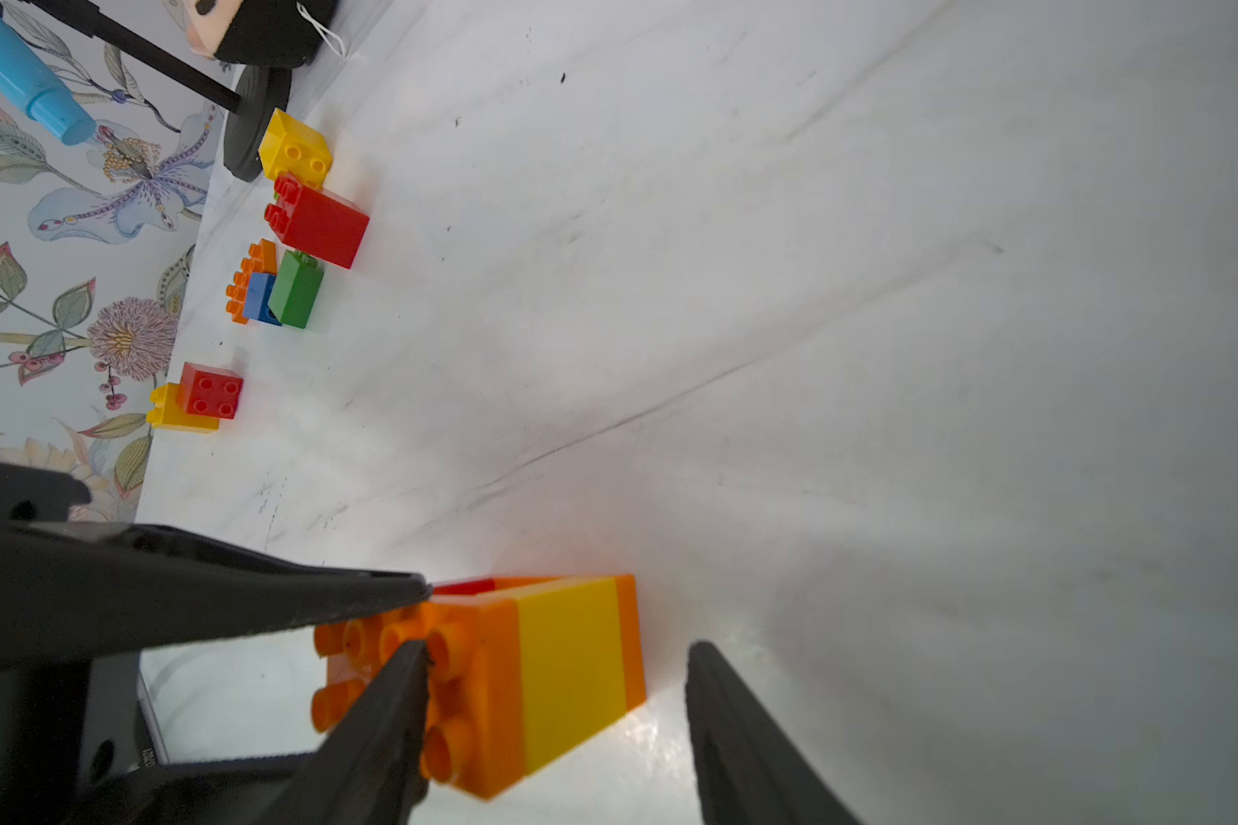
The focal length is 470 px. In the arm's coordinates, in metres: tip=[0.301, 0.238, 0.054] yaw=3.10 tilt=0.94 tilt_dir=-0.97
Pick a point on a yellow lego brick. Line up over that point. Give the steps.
Yellow lego brick: at (292, 148)
Where the gripper would land: (560, 677)
Error right in the picture: about -0.233 m
Error up in the picture: about 0.247 m
Picture right, in the arm's axes = (cos(yaw), sin(yaw)) = (cos(3.10), sin(3.10)) = (-0.999, 0.042)
Picture up, in the arm's axes = (-sin(yaw), cos(yaw)) = (-0.042, -0.999)
Move = error right * picture right + error up * picture up = -0.233 * (-0.999, 0.042) + 0.247 * (-0.042, -0.999) = (0.222, -0.257) m
Target = tip + move = (0.301, 0.238) + (0.222, -0.257) = (0.523, -0.019) m
Distance to move = sqrt(0.222^2 + (-0.257)^2) = 0.340 m
Already lined up (within 0.02 m)? 0.340 >= 0.02, so no
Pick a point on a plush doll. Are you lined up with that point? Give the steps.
Plush doll: at (235, 30)
Where the gripper would land: (560, 677)
Error right in the picture: about -0.276 m
Error up in the picture: about 0.338 m
Picture right, in the arm's axes = (cos(yaw), sin(yaw)) = (cos(3.10), sin(3.10)) = (-0.999, 0.042)
Picture up, in the arm's axes = (-sin(yaw), cos(yaw)) = (-0.042, -0.999)
Move = error right * picture right + error up * picture up = -0.276 * (-0.999, 0.042) + 0.338 * (-0.042, -0.999) = (0.262, -0.349) m
Target = tip + move = (0.301, 0.238) + (0.262, -0.349) = (0.563, -0.111) m
Distance to move = sqrt(0.262^2 + (-0.349)^2) = 0.436 m
Lined up (within 0.02 m)? 0.436 >= 0.02, so no
